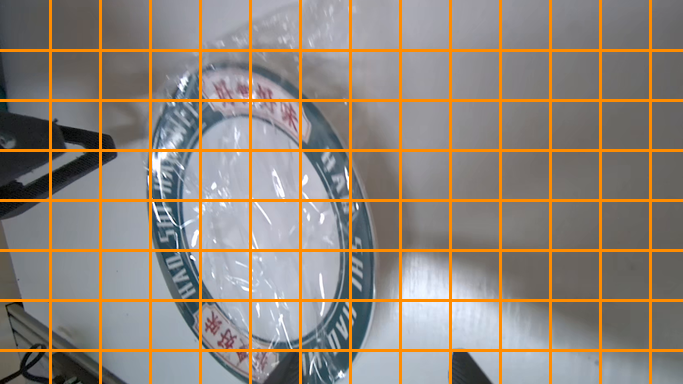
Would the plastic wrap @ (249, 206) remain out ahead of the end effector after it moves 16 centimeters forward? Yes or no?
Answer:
No
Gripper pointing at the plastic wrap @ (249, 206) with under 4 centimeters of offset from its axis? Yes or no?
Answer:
No
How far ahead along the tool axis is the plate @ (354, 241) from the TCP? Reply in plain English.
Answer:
The plate @ (354, 241) is 5.5 centimeters ahead.
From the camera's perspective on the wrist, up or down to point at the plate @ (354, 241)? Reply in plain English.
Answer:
Move the hand up.
